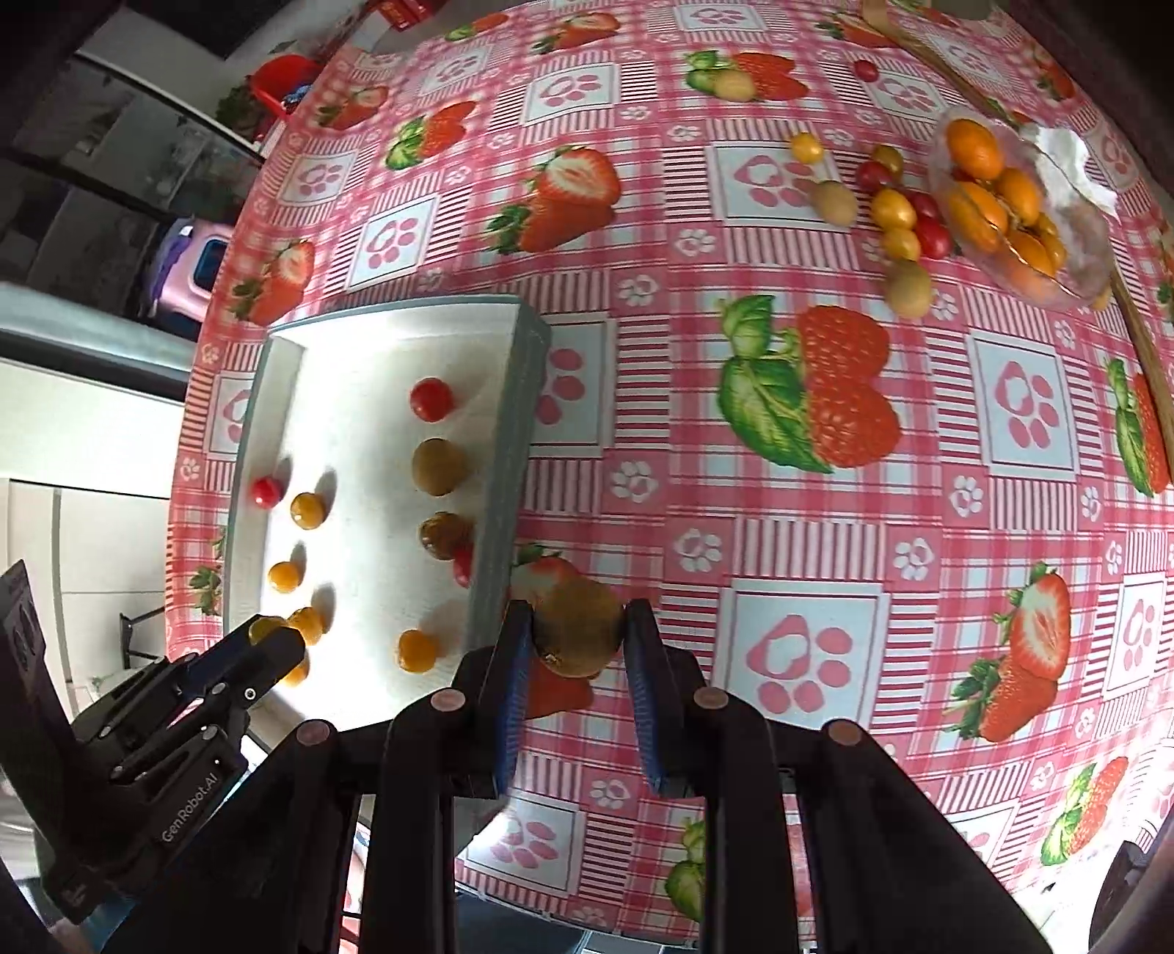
i want the tray at (x=332, y=422) where the brownish round fruit at (x=438, y=461) is. how far left/right, up/down and forward/back in camera terms? In inches, please. Use signs: + is right and down and forward. Return JSON.
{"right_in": 3.6, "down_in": 1.3, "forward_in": -2.2}
When the brownish round fruit at (x=438, y=461) is moved to the tan round fruit at (x=833, y=200), does it go right or left in the photo? Return JSON.
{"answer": "right"}
From the viewpoint of the camera, is the tan round fruit at (x=833, y=200) to the right or left of the small red tomato at (x=430, y=398)? Return JSON.
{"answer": "right"}
The tan round fruit at (x=833, y=200) is fixed. To meet it, should the tray at (x=332, y=422) go farther from the camera or closer to the camera? Reply with one of those two words. Return JSON.
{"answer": "closer"}
Is the brownish round fruit at (x=438, y=461) less than 2 inches wide from edge to edge? Return JSON.
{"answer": true}
Toward the tray at (x=332, y=422), does the tan round fruit at (x=833, y=200) need to move up or down in the image? Return JSON.
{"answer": "down"}
Up or down in the image: which way must the tan round fruit at (x=833, y=200) move to reach the small red tomato at (x=430, y=398)? Return JSON.
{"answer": "down"}
